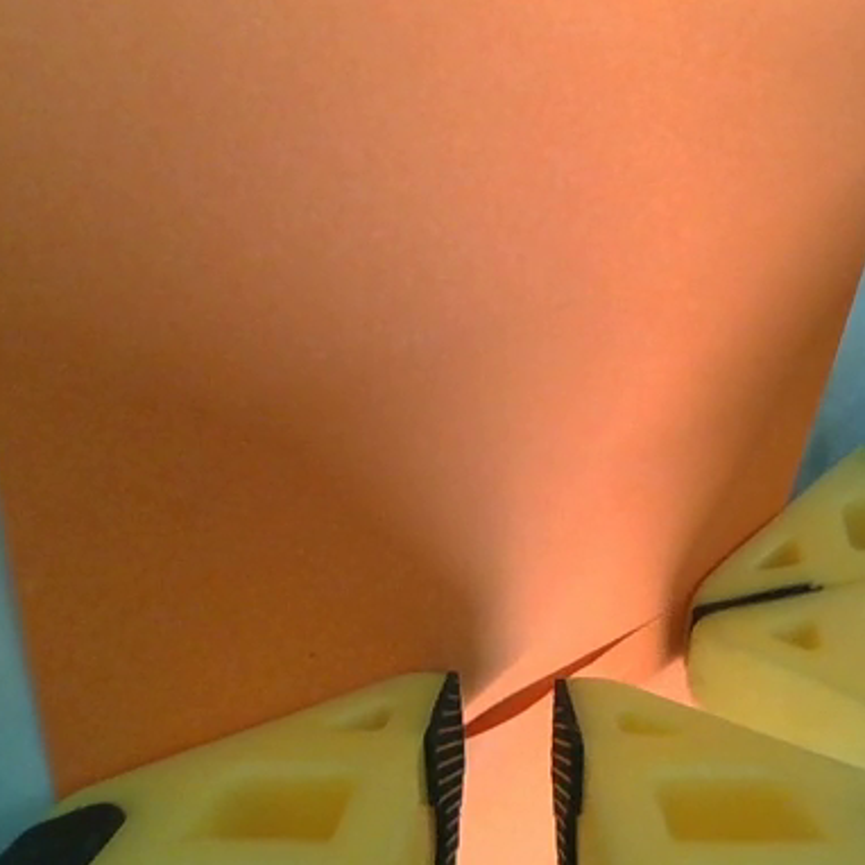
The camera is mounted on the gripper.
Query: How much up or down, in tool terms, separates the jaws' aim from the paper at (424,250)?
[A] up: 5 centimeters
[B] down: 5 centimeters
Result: [A] up: 5 centimeters
